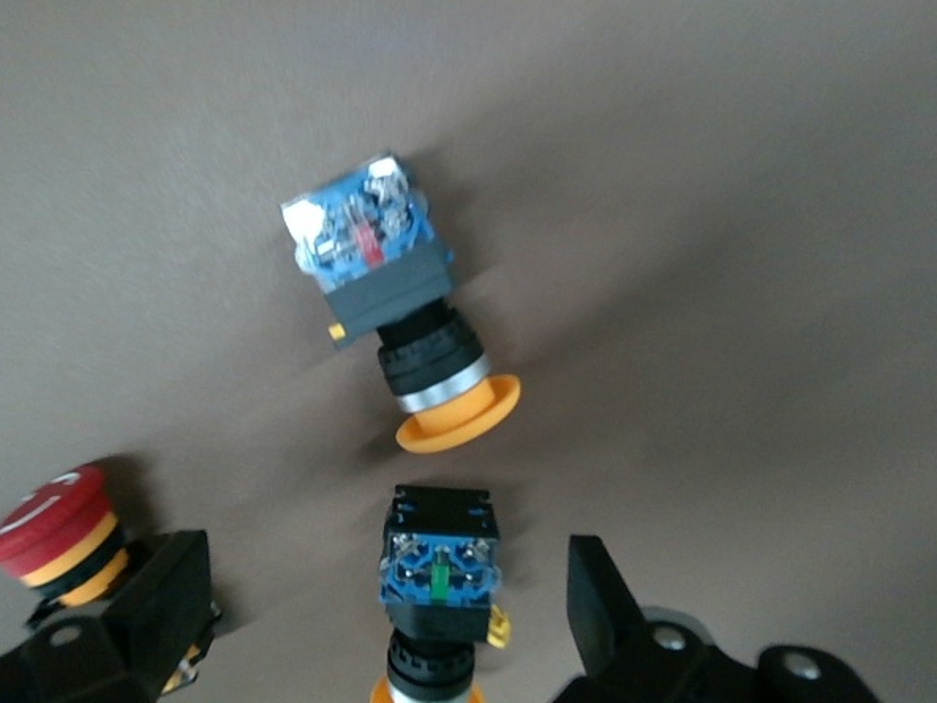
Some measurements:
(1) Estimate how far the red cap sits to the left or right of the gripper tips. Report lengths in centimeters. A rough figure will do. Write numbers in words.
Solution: Left: ten centimetres
